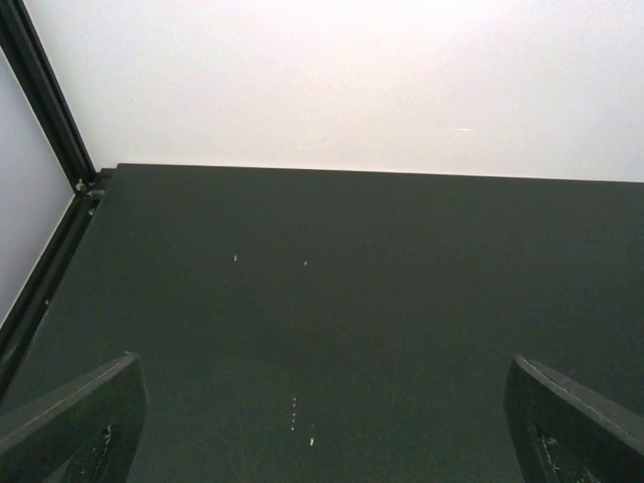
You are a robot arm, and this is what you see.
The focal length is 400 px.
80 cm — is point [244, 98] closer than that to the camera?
yep
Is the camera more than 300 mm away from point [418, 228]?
yep
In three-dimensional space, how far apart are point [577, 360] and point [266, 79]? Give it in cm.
About 49.0 cm.
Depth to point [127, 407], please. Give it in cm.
Approximately 8.7 cm.
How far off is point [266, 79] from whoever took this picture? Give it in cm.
That's 50.3 cm.
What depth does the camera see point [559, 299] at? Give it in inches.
Its depth is about 18.9 in.
